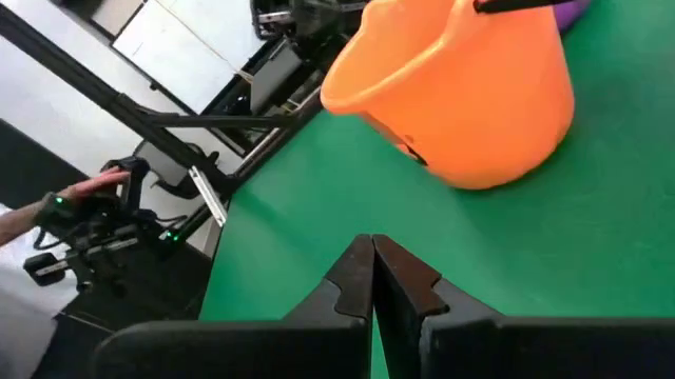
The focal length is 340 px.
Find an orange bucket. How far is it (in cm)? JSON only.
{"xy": [448, 73], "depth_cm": 17.3}
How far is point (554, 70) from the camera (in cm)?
20.2
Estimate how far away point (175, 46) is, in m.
2.80
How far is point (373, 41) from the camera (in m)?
0.29
